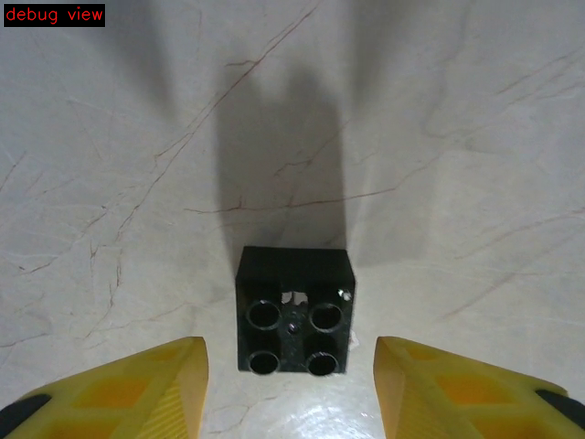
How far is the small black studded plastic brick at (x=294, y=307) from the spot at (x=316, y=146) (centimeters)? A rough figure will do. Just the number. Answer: 4
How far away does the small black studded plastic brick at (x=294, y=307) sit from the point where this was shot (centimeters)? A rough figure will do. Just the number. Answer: 10
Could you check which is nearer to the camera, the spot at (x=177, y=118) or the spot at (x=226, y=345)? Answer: spot at (x=177, y=118)
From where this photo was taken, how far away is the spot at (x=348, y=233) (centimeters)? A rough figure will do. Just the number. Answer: 11
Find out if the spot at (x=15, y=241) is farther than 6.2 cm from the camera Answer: Yes
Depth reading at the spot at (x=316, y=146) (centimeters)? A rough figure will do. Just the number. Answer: 10
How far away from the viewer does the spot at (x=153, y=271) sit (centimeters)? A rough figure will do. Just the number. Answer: 11
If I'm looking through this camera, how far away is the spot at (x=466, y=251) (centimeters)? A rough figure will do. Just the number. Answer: 11
